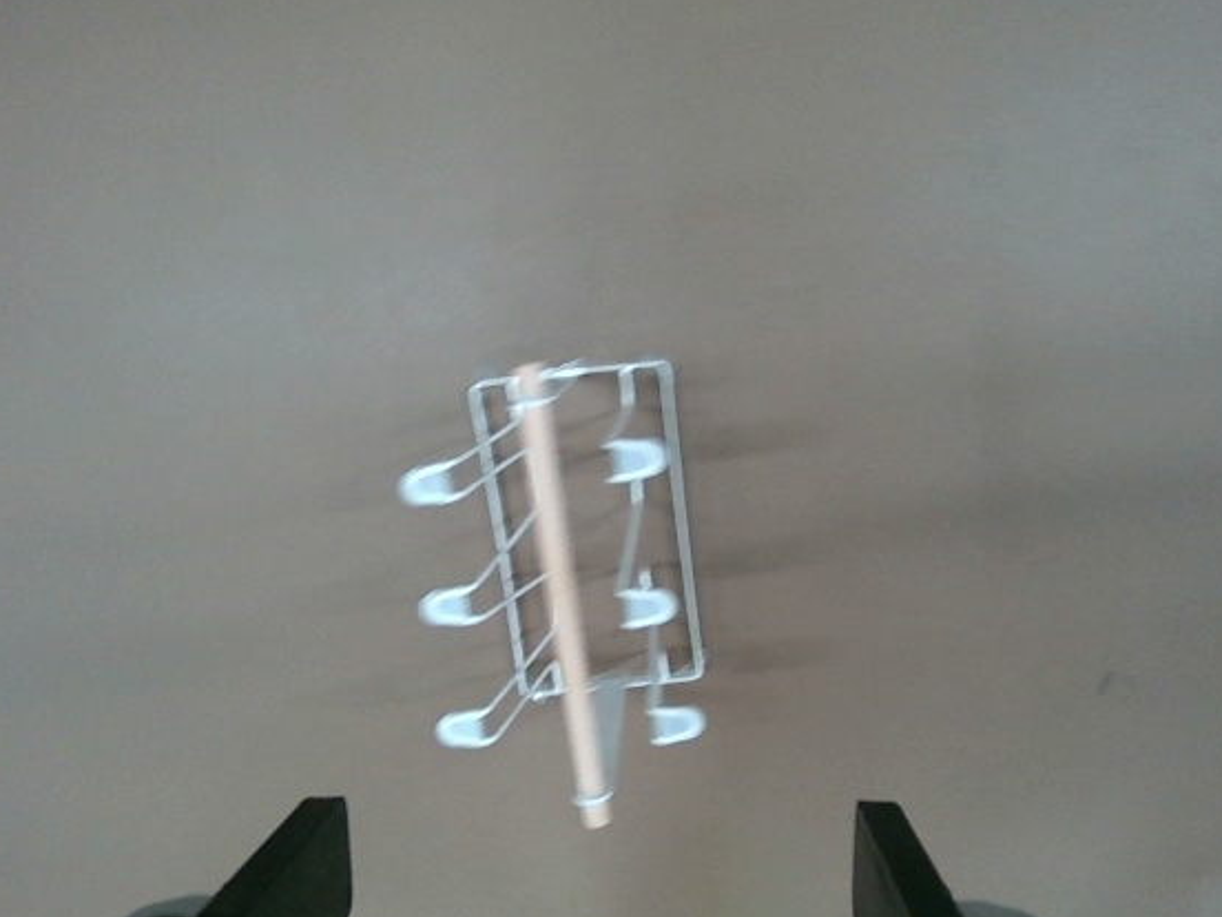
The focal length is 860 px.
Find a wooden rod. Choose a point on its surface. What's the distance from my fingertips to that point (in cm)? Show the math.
Where the fingertips would meet: pixel (601, 852), depth ≈ 16.4 cm
Wooden rod: pixel (539, 424), depth ≈ 41.3 cm
Ahead = object depth - fingertip depth = 41.3 - 16.4 = 24.9 cm
Right of the fingertips ≈ -4.6 cm
Down from the fingertips ≈ -11.2 cm
Straight-line distance = sqrt(ahead^2 + right^2 + down^2) = sqrt(24.9^2 + (-4.6)^2 + (-11.2)^2) = 27.7 cm
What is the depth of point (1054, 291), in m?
0.57
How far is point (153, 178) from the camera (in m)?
0.56
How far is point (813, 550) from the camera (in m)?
0.61
